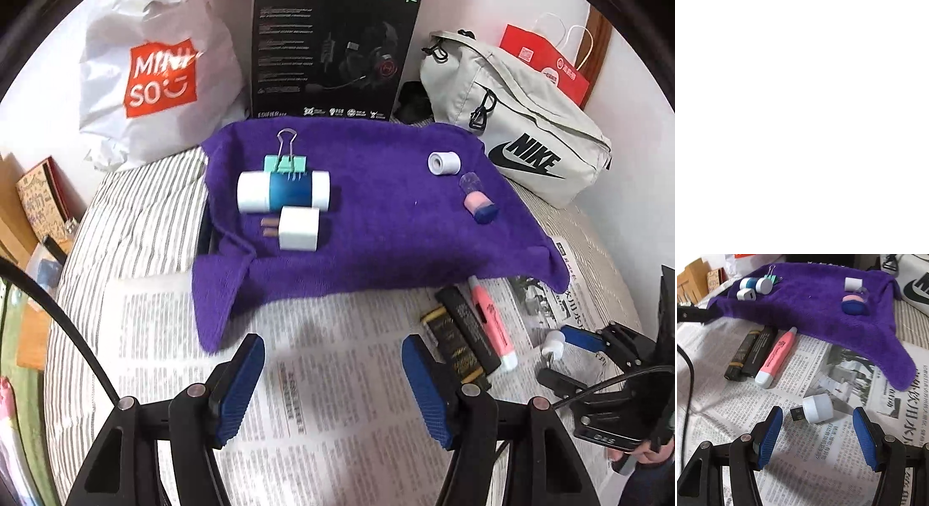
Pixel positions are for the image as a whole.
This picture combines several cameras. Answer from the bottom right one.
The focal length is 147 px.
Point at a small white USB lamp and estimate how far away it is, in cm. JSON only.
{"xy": [814, 409], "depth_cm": 11.1}
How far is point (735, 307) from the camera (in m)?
0.200
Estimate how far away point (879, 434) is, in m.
0.078
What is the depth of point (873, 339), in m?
0.142
